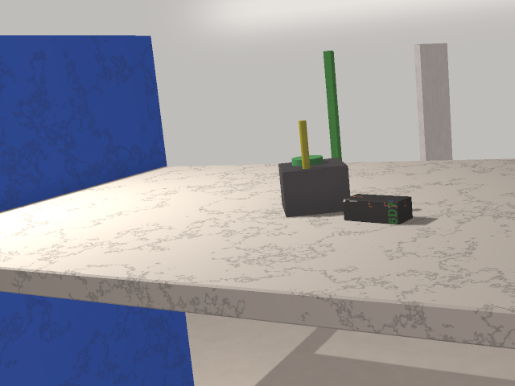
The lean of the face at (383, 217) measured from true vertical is 0 deg.
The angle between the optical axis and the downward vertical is 80 deg.
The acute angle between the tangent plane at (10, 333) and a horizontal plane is 90 deg.
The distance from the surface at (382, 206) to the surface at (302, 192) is 122 millimetres.
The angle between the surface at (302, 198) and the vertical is 0 deg.
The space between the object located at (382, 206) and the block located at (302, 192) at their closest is 26 millimetres.
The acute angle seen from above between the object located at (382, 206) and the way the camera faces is 48 deg.
